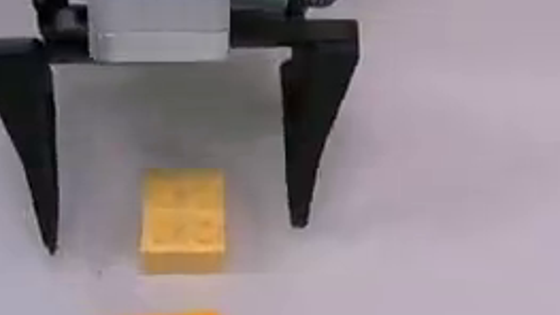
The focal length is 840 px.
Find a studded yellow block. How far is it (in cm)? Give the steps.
Position in the image: (184, 201)
Endpoints: (183, 171), (183, 271)
Size in the image = 271 − 171 = 100 px
Physical size ≈ 4.1 cm
Depth = focal length × physical size ÷ size in the image = 840 × 4.1 ÷ 100 = 34.4 cm
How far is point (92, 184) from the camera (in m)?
0.351
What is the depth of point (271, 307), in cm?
33.7
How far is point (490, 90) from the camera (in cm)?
43.9
